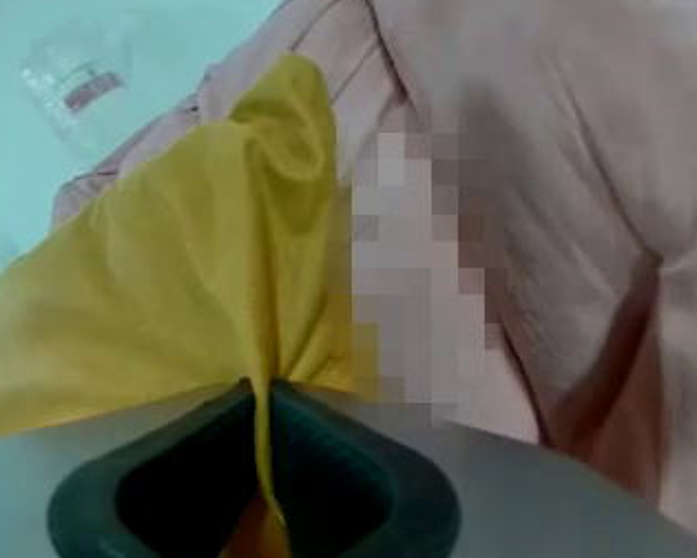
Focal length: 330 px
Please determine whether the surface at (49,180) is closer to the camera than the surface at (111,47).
no
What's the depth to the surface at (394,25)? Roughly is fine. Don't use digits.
two hundred eight millimetres
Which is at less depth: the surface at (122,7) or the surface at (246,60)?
the surface at (246,60)
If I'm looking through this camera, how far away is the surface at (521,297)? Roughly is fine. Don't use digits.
two hundred three millimetres
